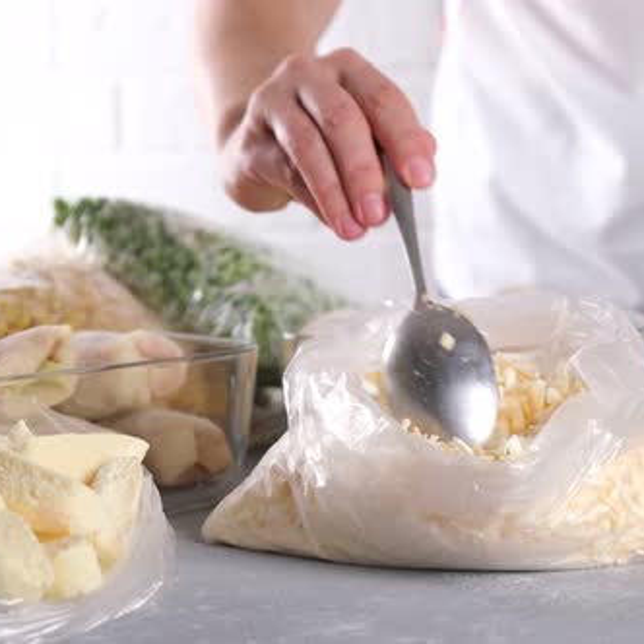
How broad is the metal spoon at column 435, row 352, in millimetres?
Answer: 42 millimetres
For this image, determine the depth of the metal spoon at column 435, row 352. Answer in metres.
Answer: 0.936 metres
